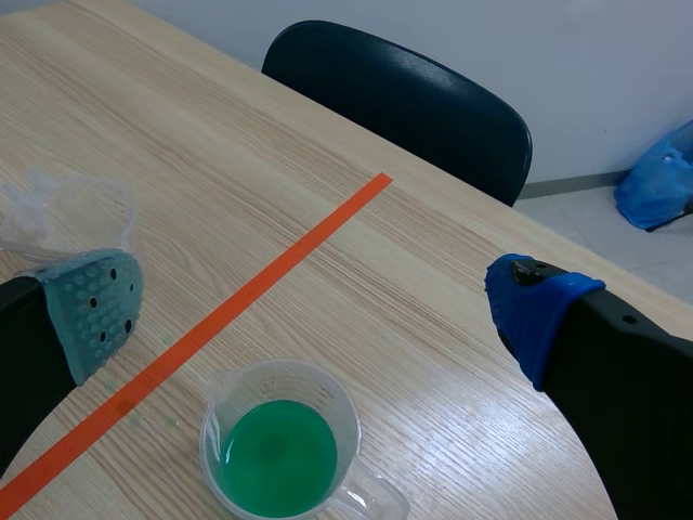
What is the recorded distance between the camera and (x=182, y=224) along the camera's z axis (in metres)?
0.446

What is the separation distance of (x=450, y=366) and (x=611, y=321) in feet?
1.063

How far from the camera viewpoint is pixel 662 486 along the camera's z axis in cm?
6.7

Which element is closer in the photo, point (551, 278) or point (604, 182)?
point (551, 278)

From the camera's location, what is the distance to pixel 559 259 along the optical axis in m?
0.486

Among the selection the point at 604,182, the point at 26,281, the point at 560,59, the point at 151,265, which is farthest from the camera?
the point at 604,182

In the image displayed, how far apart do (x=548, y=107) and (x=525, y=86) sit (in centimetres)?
14.6

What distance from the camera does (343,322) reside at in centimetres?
39.8

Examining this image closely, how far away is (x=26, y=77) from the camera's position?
0.568m

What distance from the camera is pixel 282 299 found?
1.327ft

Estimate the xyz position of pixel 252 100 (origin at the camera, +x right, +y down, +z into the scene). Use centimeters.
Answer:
(-14.3, -22.5, 60.3)

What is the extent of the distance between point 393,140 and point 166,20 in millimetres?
540

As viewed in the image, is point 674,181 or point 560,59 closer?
point 560,59

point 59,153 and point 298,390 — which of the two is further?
point 59,153

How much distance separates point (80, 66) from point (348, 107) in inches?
15.28

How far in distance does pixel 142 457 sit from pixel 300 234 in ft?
0.820

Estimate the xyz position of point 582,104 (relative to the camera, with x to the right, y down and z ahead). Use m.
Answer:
(0.727, -0.487, 1.331)

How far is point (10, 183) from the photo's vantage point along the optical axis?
45.0 centimetres

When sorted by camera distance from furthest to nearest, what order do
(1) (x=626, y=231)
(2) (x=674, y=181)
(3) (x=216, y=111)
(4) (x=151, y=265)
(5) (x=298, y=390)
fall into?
(1) (x=626, y=231)
(2) (x=674, y=181)
(3) (x=216, y=111)
(4) (x=151, y=265)
(5) (x=298, y=390)

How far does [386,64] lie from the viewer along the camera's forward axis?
1.950 feet

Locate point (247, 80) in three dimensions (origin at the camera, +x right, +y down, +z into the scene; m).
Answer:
(-0.159, -0.266, 0.633)

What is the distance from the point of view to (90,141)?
50.8cm

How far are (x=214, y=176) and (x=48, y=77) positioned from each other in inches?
12.13
